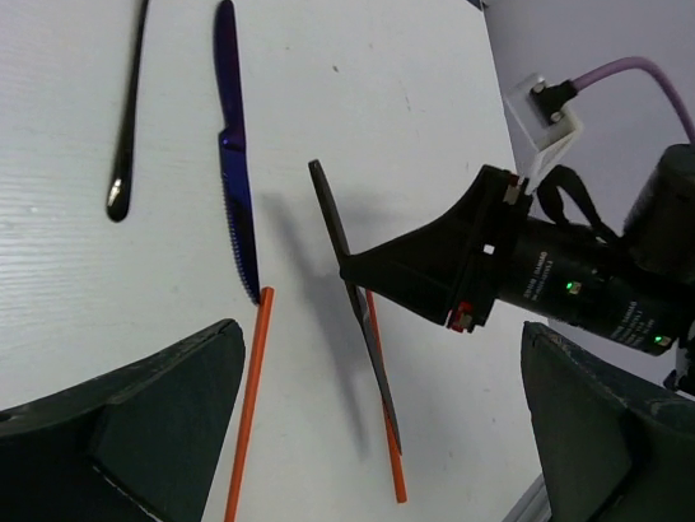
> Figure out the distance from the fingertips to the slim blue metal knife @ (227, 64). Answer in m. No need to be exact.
roughly 0.28 m
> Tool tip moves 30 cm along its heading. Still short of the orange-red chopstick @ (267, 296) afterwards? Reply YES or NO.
NO
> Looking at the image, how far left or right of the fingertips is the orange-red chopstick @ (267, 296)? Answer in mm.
84 mm left
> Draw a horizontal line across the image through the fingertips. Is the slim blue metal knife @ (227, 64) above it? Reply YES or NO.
YES
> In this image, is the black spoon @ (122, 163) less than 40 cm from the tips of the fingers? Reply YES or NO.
YES
